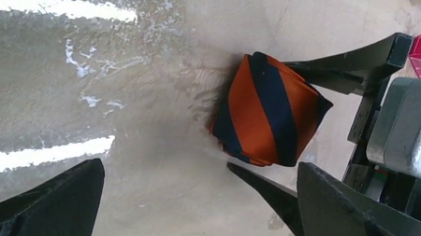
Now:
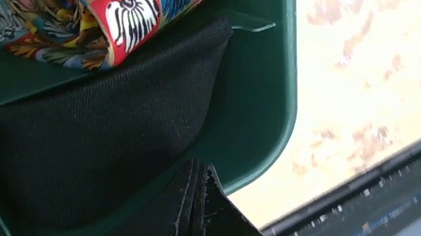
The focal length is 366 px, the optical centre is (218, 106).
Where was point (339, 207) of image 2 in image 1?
out of view
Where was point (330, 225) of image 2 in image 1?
out of view
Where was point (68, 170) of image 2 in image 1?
out of view
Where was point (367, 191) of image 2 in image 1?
out of view
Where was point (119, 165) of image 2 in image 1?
out of view
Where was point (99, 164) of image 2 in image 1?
out of view
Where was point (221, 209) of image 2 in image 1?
on the gripper
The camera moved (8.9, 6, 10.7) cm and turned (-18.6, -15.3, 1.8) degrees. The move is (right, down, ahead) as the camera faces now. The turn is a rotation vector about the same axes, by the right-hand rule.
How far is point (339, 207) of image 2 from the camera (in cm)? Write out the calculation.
In image 1: out of view, so can't triangulate
Depth ≈ 38.0 cm
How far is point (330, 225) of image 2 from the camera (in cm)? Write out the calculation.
In image 1: out of view, so can't triangulate
Depth ≈ 38.3 cm
